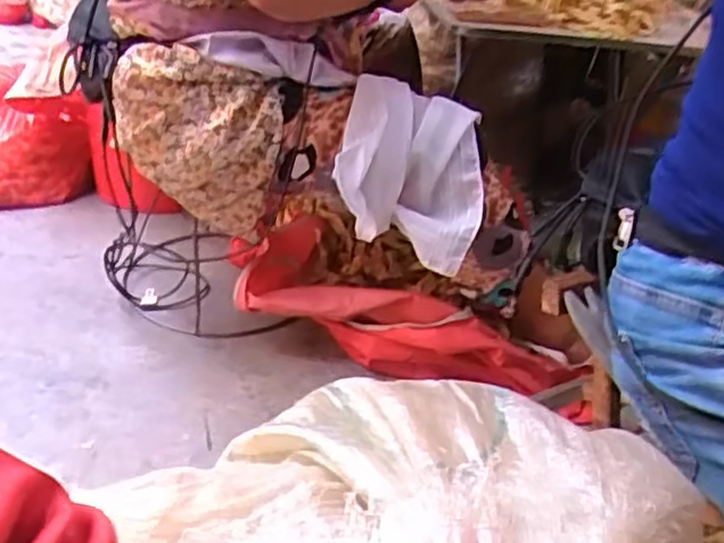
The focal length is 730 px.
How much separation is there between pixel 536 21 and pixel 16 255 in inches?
37.88

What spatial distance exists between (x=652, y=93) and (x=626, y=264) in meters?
1.05

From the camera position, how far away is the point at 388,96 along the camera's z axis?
1008 millimetres

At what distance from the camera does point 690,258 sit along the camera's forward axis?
1.823 ft

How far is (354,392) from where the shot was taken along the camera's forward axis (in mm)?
560

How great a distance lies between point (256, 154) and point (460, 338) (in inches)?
15.39

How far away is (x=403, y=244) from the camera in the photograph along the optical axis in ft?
3.94

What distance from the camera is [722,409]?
528 millimetres

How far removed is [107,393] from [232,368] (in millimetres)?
181

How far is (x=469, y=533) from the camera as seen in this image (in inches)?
14.99

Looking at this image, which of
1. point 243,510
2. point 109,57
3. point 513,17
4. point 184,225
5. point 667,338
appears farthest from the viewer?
point 184,225

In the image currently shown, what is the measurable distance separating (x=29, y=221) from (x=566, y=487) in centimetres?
122.9

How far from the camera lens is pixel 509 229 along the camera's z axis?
3.384 ft

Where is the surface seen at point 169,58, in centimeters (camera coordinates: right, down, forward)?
(-24.1, -26.6, 90.9)

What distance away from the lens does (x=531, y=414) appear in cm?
52.7

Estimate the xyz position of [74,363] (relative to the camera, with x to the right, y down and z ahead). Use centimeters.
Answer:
(-41.7, 13.4, 106.1)

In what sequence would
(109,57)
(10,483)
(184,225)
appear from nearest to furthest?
1. (10,483)
2. (109,57)
3. (184,225)

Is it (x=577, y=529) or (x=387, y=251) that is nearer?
(x=577, y=529)

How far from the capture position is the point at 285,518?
417mm

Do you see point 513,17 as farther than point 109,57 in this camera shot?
Yes

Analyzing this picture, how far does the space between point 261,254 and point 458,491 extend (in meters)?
0.79

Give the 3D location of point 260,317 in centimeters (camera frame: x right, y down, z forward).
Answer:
(-16.5, 7.4, 118.1)

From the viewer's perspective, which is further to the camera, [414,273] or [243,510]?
[414,273]
